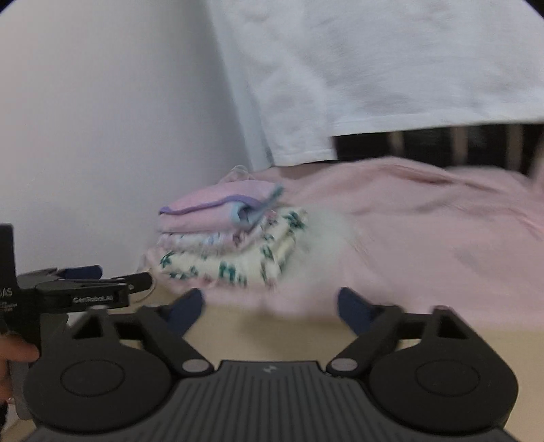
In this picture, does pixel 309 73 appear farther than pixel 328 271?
Yes

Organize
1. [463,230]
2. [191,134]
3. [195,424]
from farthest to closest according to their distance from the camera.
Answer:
[191,134], [463,230], [195,424]

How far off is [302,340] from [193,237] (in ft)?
0.57

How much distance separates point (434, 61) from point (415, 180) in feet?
0.66

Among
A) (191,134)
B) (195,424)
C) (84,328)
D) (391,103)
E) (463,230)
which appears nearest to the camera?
(195,424)

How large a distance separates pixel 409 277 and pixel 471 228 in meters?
0.13

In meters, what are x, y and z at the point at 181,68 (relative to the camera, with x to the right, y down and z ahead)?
(-0.200, -0.348, 0.438)

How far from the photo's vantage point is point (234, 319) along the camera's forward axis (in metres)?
0.27

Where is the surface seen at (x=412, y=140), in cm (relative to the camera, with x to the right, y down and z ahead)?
(25.3, -16.7, 40.1)

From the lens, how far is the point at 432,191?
1.124ft

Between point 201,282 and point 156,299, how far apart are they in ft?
0.29

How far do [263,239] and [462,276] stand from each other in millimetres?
236

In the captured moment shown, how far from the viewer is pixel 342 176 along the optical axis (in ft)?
1.28

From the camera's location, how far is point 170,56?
408 mm

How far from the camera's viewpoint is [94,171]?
322 millimetres

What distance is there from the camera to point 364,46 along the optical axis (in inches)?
11.36

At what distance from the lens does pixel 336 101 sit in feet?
1.18

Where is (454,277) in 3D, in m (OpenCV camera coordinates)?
(0.190, 0.049, 0.219)

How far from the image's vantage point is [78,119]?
0.926 feet

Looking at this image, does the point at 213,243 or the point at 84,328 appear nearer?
the point at 84,328

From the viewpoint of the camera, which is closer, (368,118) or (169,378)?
(169,378)

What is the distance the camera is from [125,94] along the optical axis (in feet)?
1.14

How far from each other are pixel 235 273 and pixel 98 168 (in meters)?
0.28
